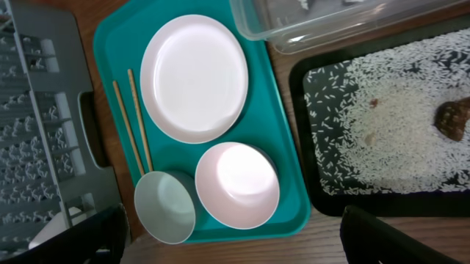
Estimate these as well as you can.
<question>How much farther forward along the tool axis is the white bowl at pixel (237, 183) than the fingertips? I need it in cm. Digits only.</question>
<answer>21.9</answer>
<question>Align with the dish rack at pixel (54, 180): left or right?</question>
<answer>left</answer>
<question>From the wrist camera, does the plate at pixel (193, 69) show up left or right of the gripper?</question>
<answer>left</answer>
<question>Still short of the plate at pixel (193, 69) after the jaws advance 15 cm straight ahead?</question>
<answer>Yes</answer>
<question>What is the depth gap between the gripper fingertips and the dish rack, along the approach direction only? I need it in cm. Digits only.</question>
<answer>24.7</answer>
<question>Tell me the sideways offset of the white bowl at pixel (237, 183) relative to the end effector. I need it in cm.</question>
<answer>0.6 to the right</answer>
<question>Tell me the up/down offset of the plate at pixel (193, 69) relative to the end effector's line of sight in the wrist image. I need it in cm.</question>
<answer>0.6 up</answer>
